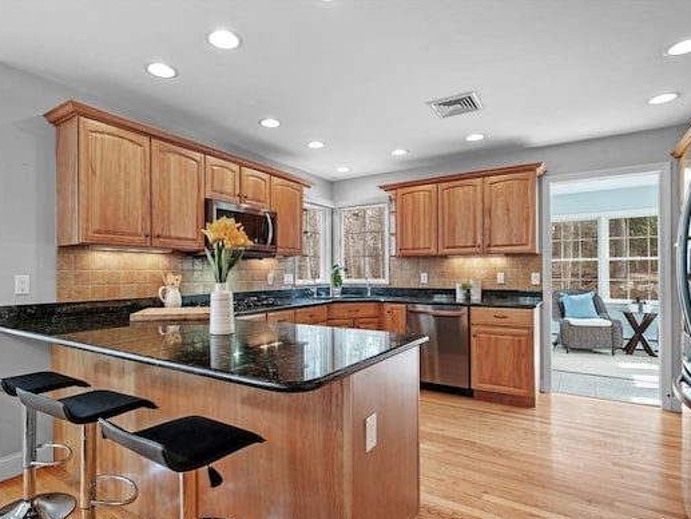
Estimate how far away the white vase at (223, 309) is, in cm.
203.7
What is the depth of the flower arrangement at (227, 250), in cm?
198.4
